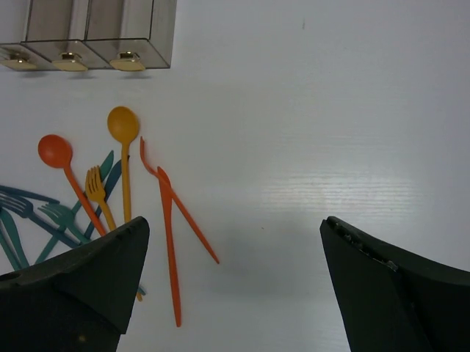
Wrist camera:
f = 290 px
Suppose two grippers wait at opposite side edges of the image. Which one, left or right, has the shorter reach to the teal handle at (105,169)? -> left
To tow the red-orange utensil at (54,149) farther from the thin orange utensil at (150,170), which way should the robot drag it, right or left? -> left
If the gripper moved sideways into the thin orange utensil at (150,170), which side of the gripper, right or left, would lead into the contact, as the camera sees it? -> left
